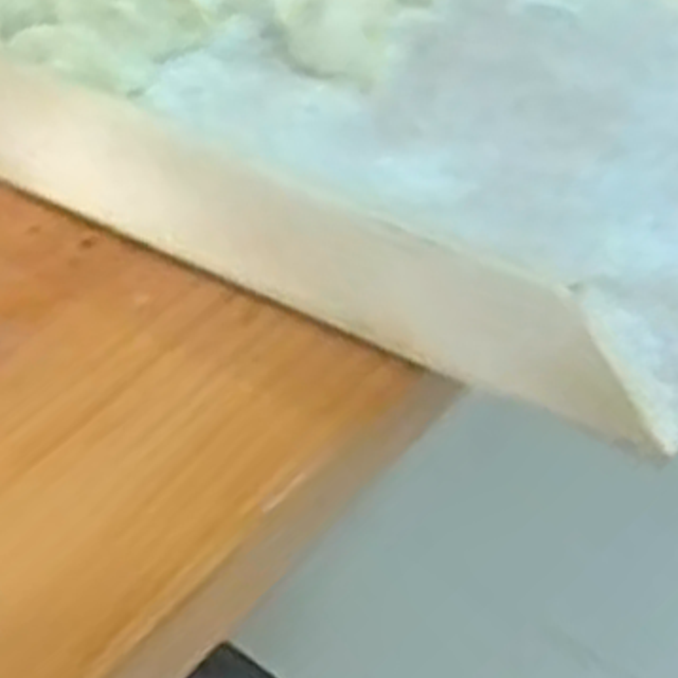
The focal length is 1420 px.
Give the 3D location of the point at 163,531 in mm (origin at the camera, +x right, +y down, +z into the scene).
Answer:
(-44, 48, 353)

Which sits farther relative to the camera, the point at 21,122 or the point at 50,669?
the point at 21,122

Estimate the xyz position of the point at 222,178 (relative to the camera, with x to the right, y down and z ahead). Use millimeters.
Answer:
(-33, -45, 407)

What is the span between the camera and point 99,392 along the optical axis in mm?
385

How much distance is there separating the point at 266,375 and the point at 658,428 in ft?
0.347

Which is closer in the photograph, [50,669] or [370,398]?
[50,669]

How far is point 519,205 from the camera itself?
0.476 metres

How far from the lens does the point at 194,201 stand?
41.6 cm

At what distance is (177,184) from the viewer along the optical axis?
1.363 ft

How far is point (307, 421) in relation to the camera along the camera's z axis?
1.267ft

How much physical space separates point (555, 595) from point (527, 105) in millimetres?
1320

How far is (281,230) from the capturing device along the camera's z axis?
1.332 feet

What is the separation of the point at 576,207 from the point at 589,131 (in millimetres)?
51

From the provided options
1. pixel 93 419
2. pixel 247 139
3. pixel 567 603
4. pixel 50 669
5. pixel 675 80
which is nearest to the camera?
pixel 50 669

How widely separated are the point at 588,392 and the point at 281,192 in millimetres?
100

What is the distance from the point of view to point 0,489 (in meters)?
0.348

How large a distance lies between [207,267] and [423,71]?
0.148 metres

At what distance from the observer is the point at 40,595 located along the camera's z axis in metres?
0.327

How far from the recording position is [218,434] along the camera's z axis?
380mm

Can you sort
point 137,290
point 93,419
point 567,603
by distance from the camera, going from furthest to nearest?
point 567,603 > point 137,290 > point 93,419

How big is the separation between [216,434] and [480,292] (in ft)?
0.260

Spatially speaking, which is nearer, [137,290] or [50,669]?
[50,669]

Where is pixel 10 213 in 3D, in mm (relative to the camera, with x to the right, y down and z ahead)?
(-101, -39, 435)
